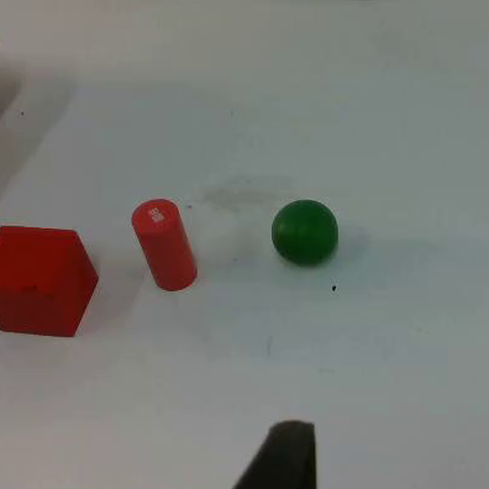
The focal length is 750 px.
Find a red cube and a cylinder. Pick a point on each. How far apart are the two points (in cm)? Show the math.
Red cube: pixel (35, 277), depth: about 43.9 cm
Cylinder: pixel (158, 227), depth: about 45.0 cm
Offset across the image: about 7.4 cm
Depth offset = 45.0 - 43.9 = 1.1 cm
Straight-line distance = sqrt(offset across the image^2 + depth offset^2) = sqrt(7.4^2 + 1.1^2) = 7.5 cm
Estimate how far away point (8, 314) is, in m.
0.46
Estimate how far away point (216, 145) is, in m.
0.59
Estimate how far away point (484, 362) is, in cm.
44.9
